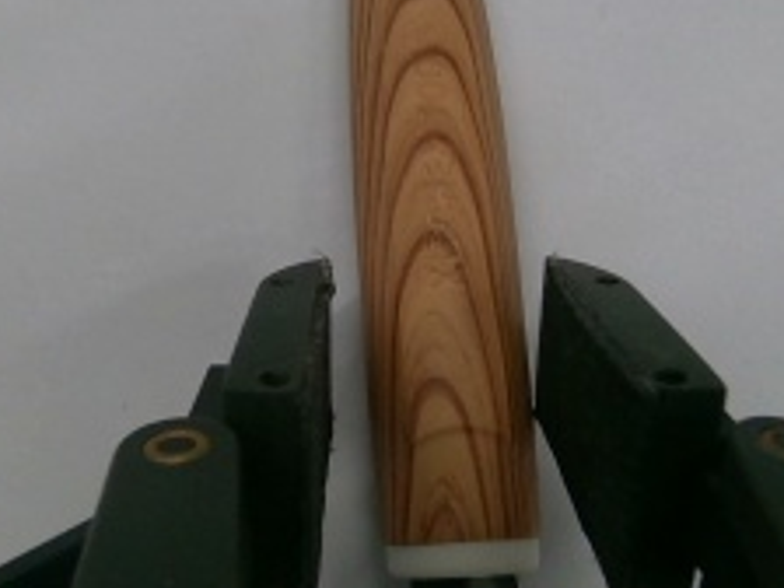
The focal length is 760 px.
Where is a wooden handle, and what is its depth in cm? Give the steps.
Position in the image: (439, 229)
Edge pixels: (359, 222), (512, 211)
Size in the image = sqrt((512 - 359)^2 + (222 - 211)^2) = 153 px
Real size: about 1.9 cm
Depth = focal length * real size / size in the image = 760 * 1.9 / 153 = 9.4 cm
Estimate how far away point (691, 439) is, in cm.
7.0
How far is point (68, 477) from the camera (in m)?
0.112
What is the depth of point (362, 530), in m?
0.107
